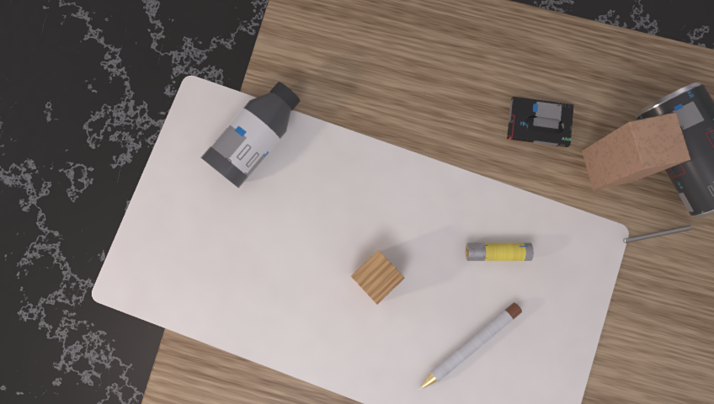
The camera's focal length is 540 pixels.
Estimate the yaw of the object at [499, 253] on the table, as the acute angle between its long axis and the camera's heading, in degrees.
86
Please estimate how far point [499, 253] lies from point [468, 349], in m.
0.100
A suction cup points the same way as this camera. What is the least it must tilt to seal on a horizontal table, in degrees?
9
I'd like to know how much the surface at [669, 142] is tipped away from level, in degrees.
0
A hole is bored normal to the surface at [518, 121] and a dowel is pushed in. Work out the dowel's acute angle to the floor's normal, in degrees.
0
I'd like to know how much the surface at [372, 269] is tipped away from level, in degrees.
0
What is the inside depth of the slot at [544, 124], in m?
0.005
